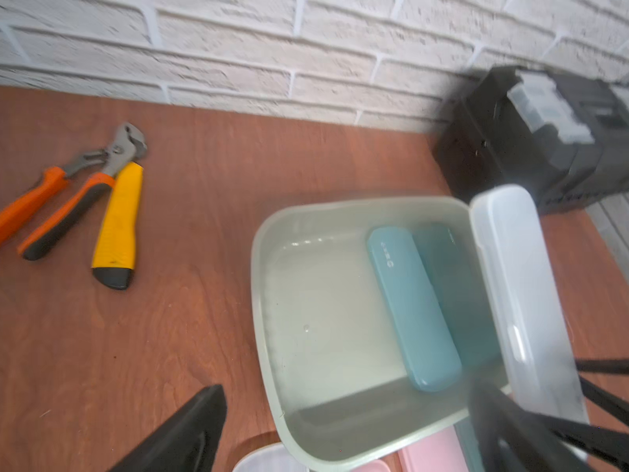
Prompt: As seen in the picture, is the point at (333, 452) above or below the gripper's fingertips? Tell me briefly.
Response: The point at (333, 452) appears below the gripper's fingertips in the picture.

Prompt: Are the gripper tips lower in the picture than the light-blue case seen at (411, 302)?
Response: Yes.

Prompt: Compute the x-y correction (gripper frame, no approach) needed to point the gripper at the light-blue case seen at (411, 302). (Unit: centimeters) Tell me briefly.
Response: Move 8.4 cm to the right and 14.7 cm down.

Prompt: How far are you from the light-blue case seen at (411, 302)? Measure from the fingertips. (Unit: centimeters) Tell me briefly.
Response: approx 28.3 cm

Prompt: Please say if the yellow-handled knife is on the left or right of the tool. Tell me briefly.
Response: Left, judging by the image.

